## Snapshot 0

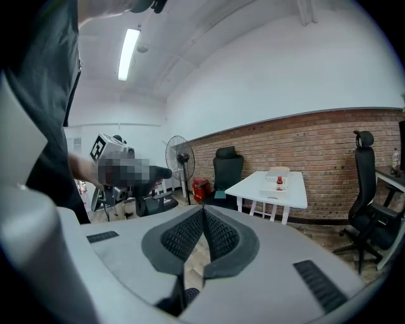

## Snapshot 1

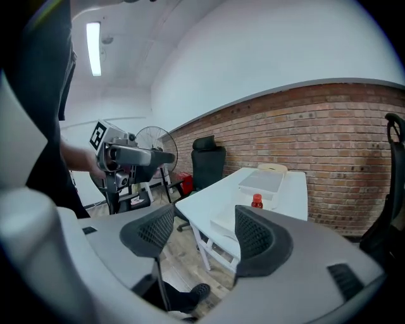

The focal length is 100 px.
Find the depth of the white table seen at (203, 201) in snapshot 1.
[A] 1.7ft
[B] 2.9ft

[A]

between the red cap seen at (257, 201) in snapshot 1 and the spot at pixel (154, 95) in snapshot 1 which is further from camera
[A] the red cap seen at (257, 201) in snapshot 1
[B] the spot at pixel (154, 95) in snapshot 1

[B]

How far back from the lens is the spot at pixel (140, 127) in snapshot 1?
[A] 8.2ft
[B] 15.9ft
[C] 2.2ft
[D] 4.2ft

[A]

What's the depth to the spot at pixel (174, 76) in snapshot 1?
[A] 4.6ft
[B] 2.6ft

[A]

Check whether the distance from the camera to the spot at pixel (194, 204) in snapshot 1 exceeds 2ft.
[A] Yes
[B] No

[B]

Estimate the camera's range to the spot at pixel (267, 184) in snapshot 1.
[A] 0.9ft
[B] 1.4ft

[B]

